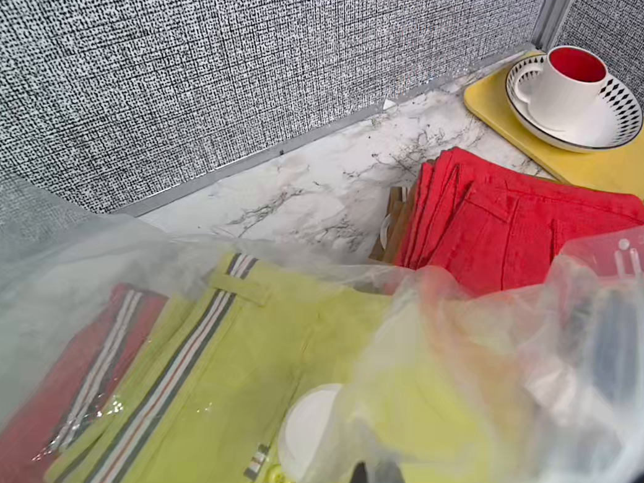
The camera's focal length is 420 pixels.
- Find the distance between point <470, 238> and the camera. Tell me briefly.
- Its depth is about 15.5 in.
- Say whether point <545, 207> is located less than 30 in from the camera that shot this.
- yes
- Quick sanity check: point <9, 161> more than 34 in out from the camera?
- no
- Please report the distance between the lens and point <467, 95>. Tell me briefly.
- That's 24.6 in.
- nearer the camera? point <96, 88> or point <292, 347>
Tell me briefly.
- Point <292, 347>, it seems.
